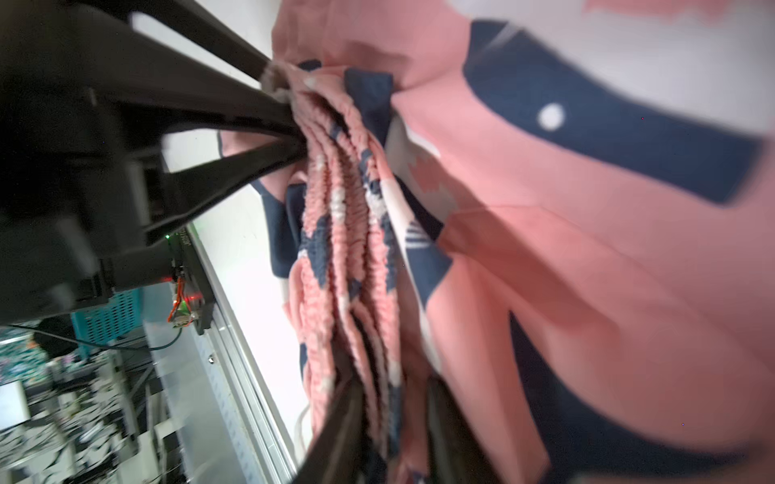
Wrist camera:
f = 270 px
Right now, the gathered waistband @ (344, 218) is 6.0 centimetres from the gripper tips.
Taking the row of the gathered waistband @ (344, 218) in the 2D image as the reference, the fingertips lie below it.
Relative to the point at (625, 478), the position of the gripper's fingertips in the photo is higher.
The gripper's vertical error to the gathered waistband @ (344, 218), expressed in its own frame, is 5.4 centimetres up.
